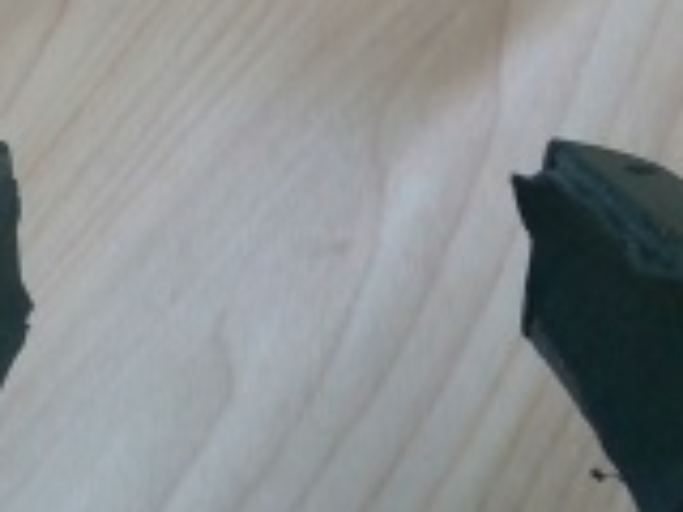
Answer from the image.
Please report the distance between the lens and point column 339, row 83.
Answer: That's 207 mm.
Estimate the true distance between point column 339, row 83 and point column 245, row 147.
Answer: Looks like 25 mm.
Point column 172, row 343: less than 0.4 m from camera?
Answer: Yes.
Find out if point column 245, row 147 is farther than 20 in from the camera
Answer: No.
